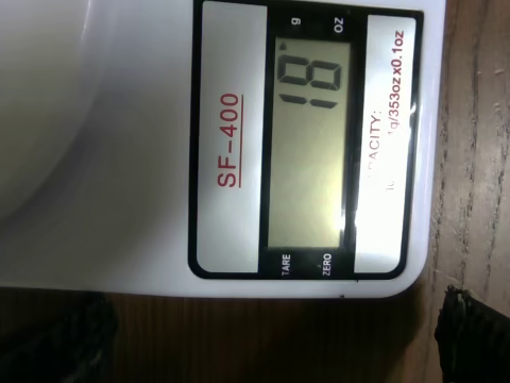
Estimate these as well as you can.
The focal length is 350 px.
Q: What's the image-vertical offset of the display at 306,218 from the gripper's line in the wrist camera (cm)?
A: up: 2.7
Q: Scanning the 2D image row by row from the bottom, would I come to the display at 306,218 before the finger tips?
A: no
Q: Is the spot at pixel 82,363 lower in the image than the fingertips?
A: yes
